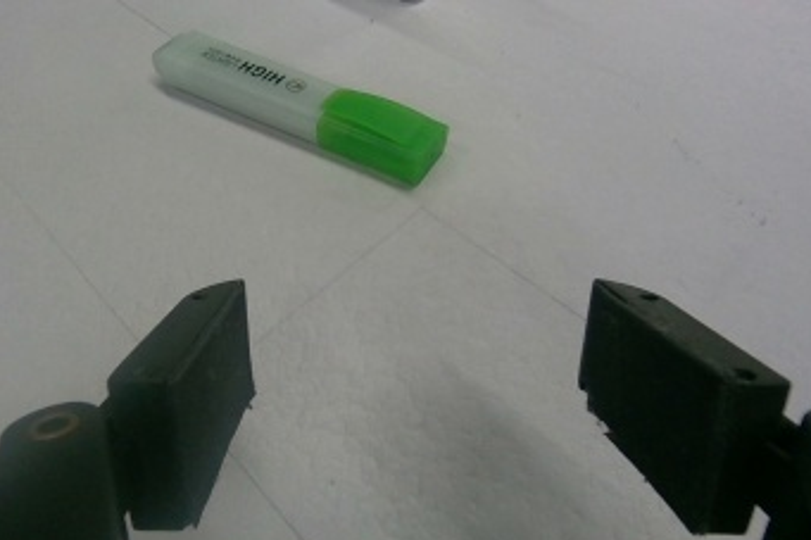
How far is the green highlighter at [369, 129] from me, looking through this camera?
approximately 172 mm
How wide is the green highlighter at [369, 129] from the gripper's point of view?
approximately 22 mm
